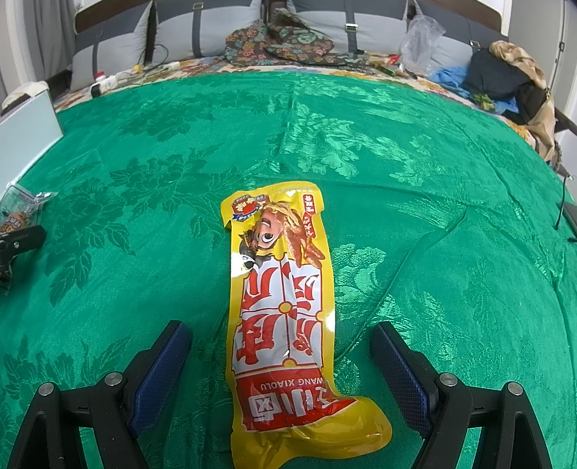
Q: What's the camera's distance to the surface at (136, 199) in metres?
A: 0.18
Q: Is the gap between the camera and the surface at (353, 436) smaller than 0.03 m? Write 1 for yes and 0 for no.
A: 0
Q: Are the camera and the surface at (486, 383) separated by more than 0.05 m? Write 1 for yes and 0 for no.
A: 1
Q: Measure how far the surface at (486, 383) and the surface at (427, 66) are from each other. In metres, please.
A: 1.22
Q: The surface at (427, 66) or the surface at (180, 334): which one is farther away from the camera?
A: surface at (427, 66)
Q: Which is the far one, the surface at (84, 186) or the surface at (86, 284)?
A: surface at (84, 186)
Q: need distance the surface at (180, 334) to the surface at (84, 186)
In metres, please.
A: 0.20
